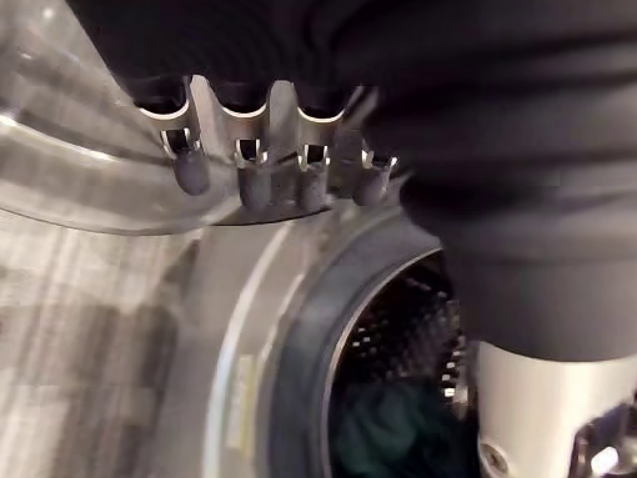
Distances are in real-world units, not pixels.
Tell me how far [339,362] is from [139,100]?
0.318 meters

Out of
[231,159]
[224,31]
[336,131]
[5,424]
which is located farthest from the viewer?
[5,424]

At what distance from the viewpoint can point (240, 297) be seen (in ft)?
1.449

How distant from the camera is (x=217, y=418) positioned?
40.4 centimetres

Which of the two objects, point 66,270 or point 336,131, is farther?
point 66,270

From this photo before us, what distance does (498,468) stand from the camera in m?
0.110

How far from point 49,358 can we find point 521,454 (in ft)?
1.883

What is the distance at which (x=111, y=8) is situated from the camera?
0.067 metres

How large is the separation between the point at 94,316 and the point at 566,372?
0.601m

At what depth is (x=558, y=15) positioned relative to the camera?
0.136ft

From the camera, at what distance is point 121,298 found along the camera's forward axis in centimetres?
56.9

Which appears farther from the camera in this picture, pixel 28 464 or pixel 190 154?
pixel 28 464

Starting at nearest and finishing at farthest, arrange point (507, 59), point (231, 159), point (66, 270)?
point (507, 59) < point (231, 159) < point (66, 270)

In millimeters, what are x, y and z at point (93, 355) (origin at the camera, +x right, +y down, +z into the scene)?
(-313, 162, 526)

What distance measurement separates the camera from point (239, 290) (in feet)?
1.479

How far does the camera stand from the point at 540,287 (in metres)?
0.060

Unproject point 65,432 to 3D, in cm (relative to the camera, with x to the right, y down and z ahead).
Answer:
(-32.5, 25.0, 48.2)

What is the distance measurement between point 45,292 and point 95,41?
55.0 cm

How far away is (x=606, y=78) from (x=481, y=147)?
15 millimetres

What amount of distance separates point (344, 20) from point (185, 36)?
0.107 ft

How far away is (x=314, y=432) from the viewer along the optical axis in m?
0.351

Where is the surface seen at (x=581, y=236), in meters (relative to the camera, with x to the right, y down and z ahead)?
(0.037, 0.000, 0.051)

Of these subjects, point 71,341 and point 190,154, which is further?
point 71,341
